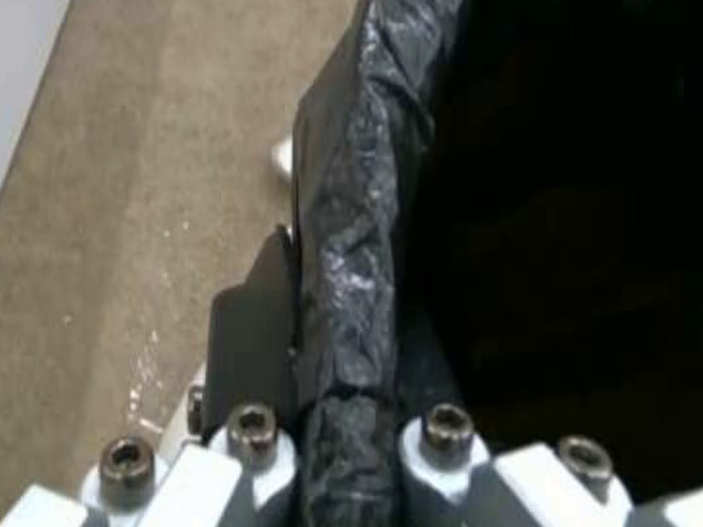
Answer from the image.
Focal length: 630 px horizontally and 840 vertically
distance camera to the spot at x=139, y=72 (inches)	31.0
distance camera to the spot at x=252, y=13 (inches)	34.8
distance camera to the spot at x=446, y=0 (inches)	5.3
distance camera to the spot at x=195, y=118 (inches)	29.9
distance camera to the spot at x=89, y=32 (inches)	32.0
